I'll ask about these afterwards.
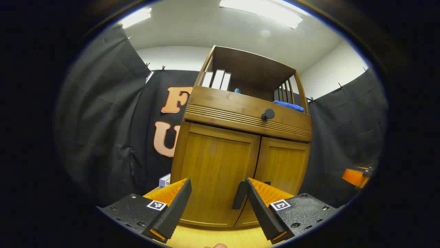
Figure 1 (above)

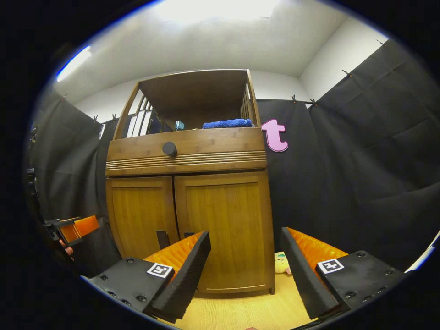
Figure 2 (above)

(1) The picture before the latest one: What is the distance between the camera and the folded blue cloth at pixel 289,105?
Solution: 43.3 cm
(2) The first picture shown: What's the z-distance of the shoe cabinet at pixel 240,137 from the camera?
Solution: 34.6 cm
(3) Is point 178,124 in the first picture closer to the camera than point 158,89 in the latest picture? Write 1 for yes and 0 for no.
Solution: 0
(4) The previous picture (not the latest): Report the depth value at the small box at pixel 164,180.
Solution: 44.4 cm
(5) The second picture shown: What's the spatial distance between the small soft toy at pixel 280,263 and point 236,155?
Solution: 66.6 cm
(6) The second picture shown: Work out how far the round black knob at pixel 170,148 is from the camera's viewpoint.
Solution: 38.0 cm
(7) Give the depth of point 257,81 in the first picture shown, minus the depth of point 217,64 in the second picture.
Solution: -93.0 cm
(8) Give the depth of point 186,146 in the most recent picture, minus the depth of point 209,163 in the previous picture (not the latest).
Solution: 9.6 cm
